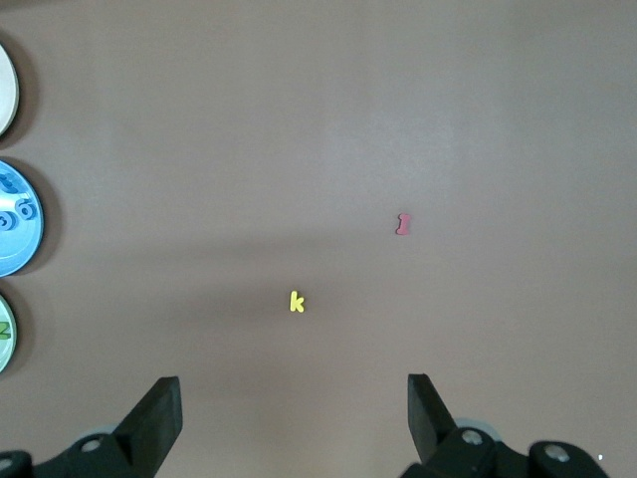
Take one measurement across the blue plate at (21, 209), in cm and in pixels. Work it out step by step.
Actual size ≈ 15.0 cm
Edges: (21, 174), (21, 267)
Size in pixels = 267 - 174 = 93 px
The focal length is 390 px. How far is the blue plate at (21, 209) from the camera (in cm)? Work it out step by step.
Depth = focal length · actual size / size in pixels = 390 · 15.0 / 93 = 62.9 cm
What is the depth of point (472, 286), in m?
0.618
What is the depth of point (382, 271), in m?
0.621
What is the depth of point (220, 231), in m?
0.625
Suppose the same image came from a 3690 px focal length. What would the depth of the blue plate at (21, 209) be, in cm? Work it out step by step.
Depth = focal length · actual size / size in pixels = 3690 · 15.0 / 93 = 595.2 cm
